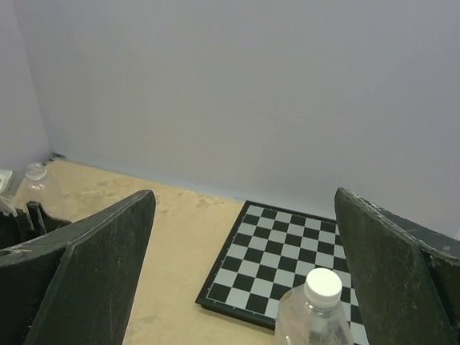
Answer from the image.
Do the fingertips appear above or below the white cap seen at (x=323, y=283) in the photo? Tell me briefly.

The fingertips appear above the white cap seen at (x=323, y=283) in the photo.

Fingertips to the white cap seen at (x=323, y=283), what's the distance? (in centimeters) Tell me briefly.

Approximately 24.1 centimeters.

